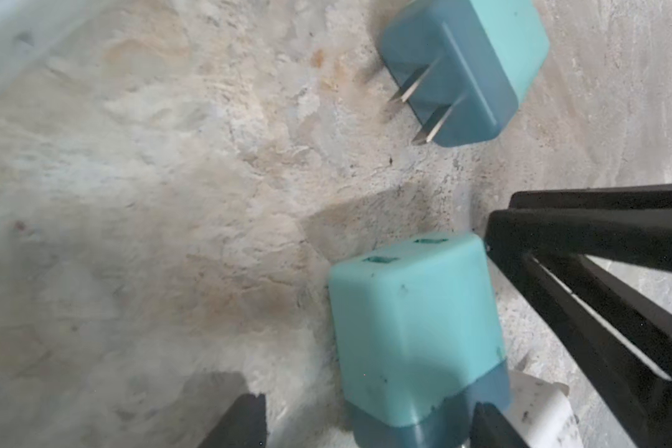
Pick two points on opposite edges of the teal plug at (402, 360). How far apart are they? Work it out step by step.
Real size: about 4.3 cm
Opposite edges: (340, 373), (503, 340)
Size in pixels = sqrt((503 - 340)^2 + (373 - 340)^2) = 166 px
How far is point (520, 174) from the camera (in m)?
0.17
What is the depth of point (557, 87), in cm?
18.9
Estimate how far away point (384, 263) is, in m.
0.10
